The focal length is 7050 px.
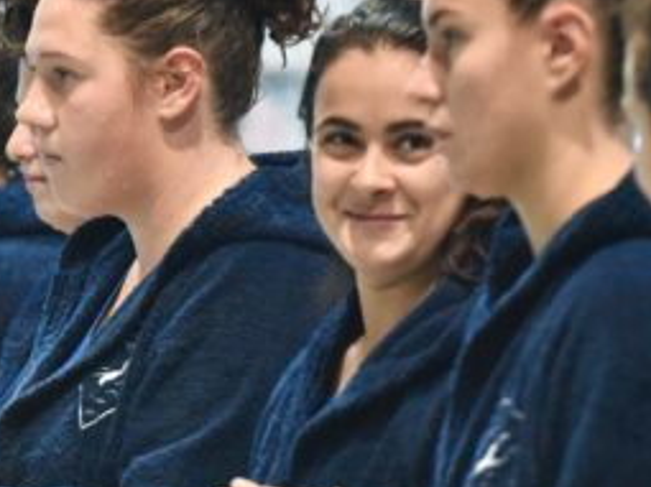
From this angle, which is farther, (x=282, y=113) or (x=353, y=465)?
(x=282, y=113)

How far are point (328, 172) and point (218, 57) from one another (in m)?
0.98

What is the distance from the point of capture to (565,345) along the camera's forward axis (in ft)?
19.6

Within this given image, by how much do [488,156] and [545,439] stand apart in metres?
0.38

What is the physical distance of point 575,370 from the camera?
19.5ft

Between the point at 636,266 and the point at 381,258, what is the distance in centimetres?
87

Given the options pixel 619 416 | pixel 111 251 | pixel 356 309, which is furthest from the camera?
pixel 111 251

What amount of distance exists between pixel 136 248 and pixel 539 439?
220 centimetres

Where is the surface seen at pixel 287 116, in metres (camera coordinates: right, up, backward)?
(-0.09, 0.29, -15.79)

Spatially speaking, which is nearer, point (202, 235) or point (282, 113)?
point (202, 235)

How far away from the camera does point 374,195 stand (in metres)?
6.90

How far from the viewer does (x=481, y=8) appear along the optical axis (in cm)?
632

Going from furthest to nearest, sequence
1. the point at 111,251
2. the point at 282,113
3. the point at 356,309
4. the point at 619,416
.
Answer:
the point at 282,113
the point at 111,251
the point at 356,309
the point at 619,416

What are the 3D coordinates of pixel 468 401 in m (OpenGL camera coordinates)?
(0.13, -0.14, -6.37)

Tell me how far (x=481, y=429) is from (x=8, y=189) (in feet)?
9.99

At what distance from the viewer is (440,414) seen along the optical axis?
665cm

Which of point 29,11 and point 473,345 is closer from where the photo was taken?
point 473,345

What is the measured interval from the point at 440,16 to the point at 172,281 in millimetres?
1504

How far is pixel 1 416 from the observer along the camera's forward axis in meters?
8.12

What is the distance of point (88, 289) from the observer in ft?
27.4

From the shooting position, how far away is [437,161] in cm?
693

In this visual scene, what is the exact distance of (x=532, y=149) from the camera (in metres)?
6.26

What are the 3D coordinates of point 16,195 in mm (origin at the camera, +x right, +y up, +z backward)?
(-403, 63, -9190)
